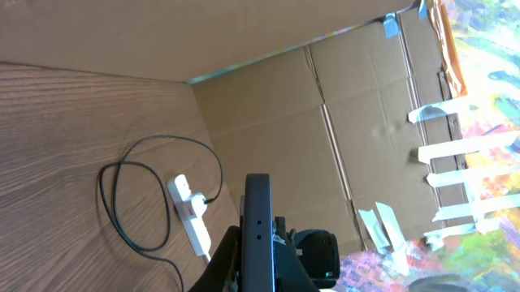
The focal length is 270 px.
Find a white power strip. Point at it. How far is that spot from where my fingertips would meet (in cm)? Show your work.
Where the fingertips would meet: at (257, 239), depth ≈ 9.5 cm
White power strip: at (190, 206), depth ≈ 61.5 cm
Forward = object depth - fingertip depth = 61.5 - 9.5 = 52.0 cm
Right of the fingertips ≈ -16.2 cm
Down from the fingertips ≈ 10.6 cm
Straight-line distance = √(forward² + right² + down²) = √(52.0² + (-16.2)² + 10.6²) = 55.5 cm
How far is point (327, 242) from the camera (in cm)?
32.2
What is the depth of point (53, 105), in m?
0.390
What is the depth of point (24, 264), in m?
0.295
